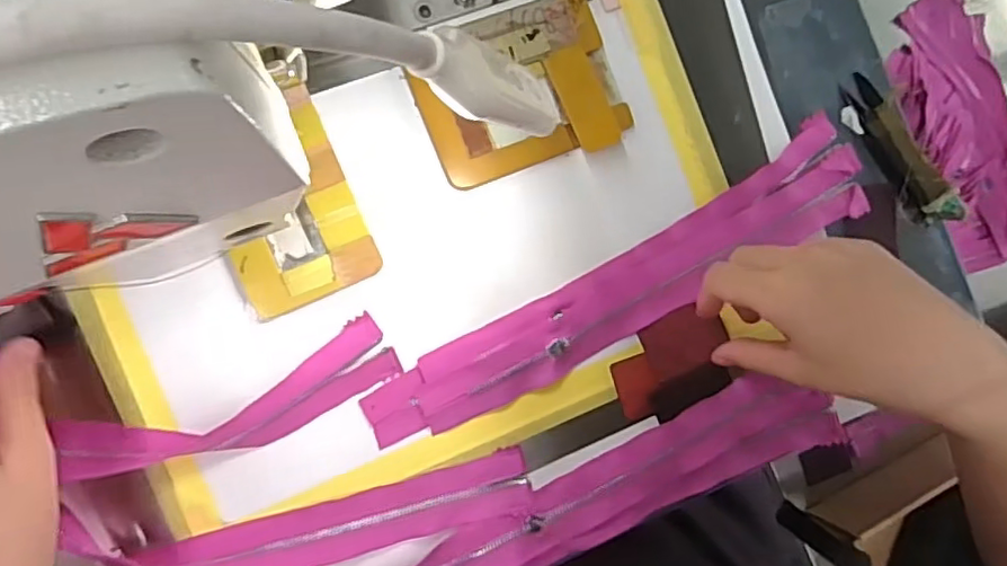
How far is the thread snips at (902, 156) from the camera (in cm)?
41.7
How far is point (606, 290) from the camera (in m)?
0.381
